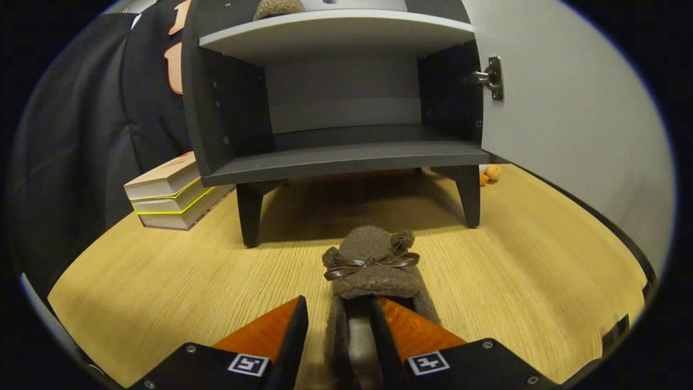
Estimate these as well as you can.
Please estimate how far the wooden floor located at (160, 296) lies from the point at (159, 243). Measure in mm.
about 153 mm
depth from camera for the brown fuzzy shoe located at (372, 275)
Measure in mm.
about 151 mm
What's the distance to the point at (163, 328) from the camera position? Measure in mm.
about 154 mm
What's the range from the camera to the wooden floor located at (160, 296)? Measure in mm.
about 198 mm
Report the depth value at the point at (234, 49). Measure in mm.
about 220 mm
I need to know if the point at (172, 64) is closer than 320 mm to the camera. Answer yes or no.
no
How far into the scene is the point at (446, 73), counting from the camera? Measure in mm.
about 300 mm
